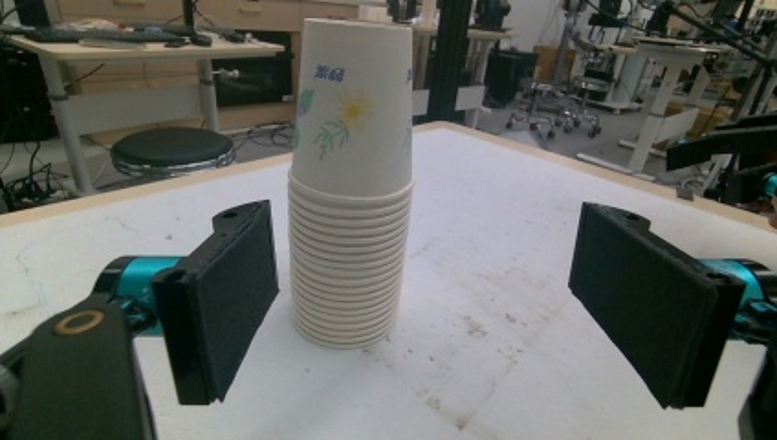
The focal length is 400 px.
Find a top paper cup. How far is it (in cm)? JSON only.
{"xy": [352, 162], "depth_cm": 19.4}
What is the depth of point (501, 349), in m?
0.26
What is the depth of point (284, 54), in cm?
270.7
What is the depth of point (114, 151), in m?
1.05
